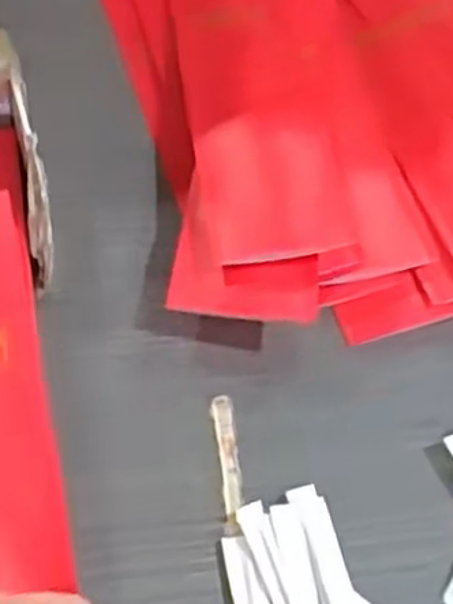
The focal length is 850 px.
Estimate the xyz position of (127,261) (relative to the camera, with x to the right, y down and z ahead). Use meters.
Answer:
(-0.054, -0.023, 0.467)

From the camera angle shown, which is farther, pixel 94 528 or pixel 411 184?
pixel 411 184

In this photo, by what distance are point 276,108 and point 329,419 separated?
0.181 m

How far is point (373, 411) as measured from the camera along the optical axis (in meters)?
0.439

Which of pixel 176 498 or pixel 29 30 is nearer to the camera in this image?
pixel 176 498

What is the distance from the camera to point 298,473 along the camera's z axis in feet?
1.370

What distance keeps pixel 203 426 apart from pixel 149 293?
74 mm

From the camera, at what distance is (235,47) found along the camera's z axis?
52.7cm

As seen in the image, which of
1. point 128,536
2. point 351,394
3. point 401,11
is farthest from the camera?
point 401,11

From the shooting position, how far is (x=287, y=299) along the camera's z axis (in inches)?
17.25

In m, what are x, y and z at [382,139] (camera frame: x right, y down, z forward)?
(0.093, -0.096, 0.498)

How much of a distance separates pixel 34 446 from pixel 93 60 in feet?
0.897

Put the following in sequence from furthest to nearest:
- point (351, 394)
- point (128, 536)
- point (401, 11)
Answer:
point (401, 11) → point (351, 394) → point (128, 536)

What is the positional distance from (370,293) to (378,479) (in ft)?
0.315

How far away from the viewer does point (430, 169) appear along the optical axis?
489mm

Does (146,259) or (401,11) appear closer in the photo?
(146,259)

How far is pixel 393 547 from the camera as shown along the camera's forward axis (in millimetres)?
407

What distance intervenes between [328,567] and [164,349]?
12.7 cm

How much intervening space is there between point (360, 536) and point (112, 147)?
258mm

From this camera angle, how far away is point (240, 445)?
42.5 centimetres

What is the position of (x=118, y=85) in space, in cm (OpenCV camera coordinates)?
(-7.2, -14.2, 54.7)

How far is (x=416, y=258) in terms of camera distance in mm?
467

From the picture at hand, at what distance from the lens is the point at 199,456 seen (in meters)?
0.422
